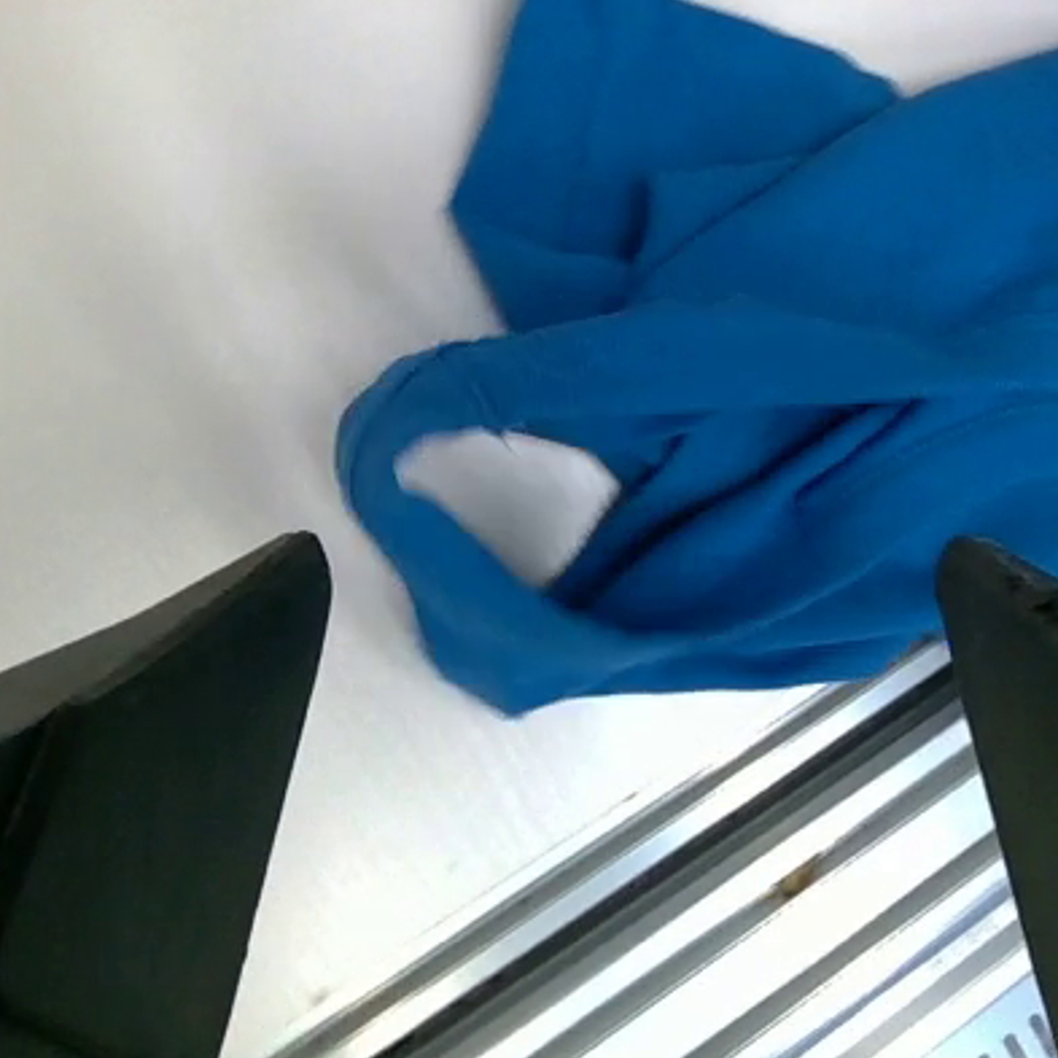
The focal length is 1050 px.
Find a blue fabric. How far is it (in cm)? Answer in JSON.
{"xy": [852, 324], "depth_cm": 27.9}
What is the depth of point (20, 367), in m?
0.27
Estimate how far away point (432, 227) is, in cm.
29.6
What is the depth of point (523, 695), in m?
0.28
